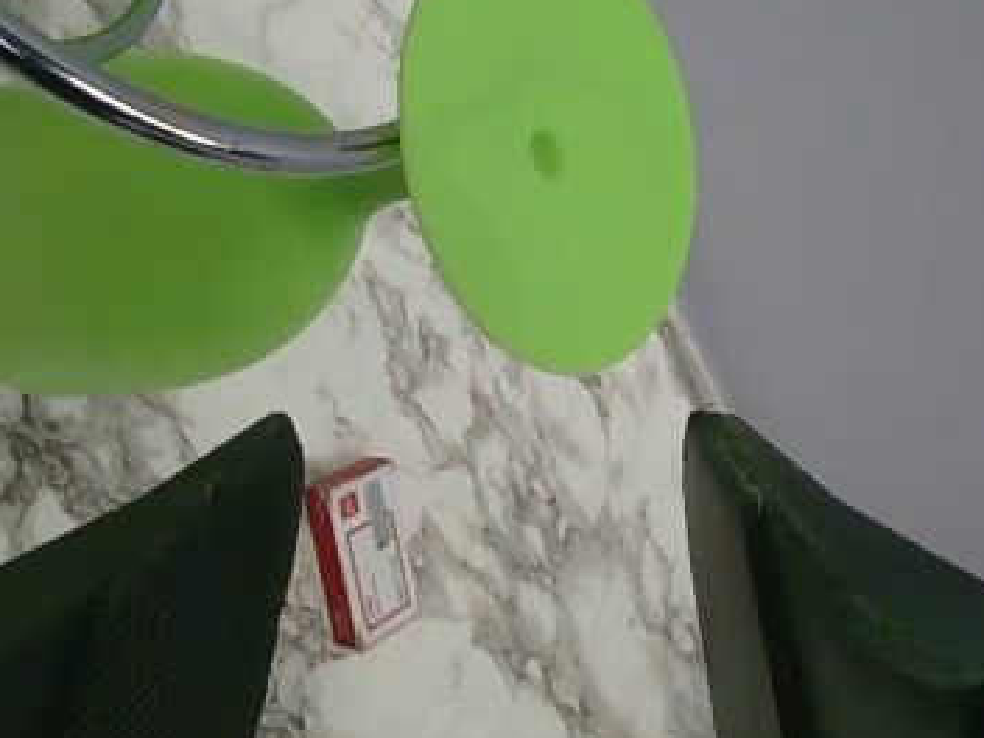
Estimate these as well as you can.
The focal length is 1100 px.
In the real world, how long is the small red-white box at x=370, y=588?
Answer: Around 2.9 inches.
